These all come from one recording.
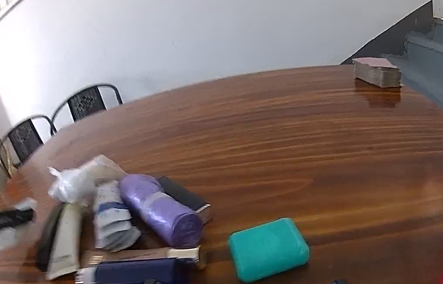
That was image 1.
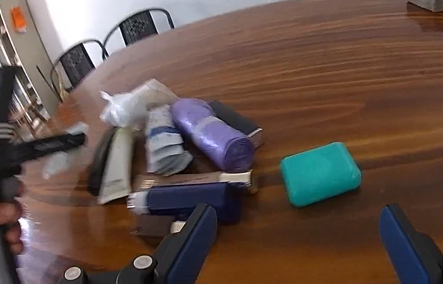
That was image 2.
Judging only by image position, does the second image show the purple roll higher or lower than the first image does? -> higher
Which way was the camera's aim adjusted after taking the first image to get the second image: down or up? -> down
